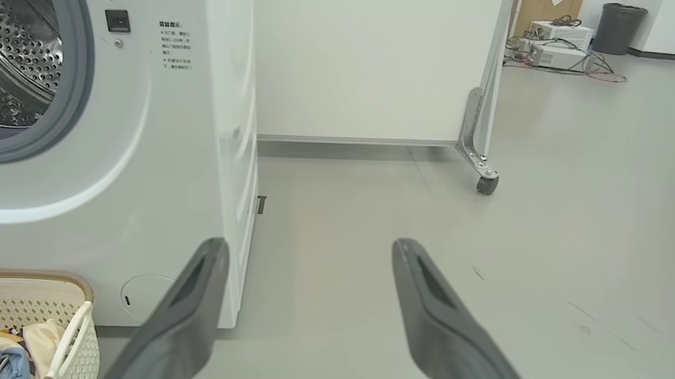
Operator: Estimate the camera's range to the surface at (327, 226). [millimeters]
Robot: About 930 mm.
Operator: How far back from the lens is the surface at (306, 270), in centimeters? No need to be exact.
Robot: About 79 cm.
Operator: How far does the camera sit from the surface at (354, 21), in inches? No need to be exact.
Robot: About 41 in.
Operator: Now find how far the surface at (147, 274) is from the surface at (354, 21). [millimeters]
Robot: About 778 mm.
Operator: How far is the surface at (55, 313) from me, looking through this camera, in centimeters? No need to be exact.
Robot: About 53 cm.
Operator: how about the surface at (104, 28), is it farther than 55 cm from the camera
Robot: No.
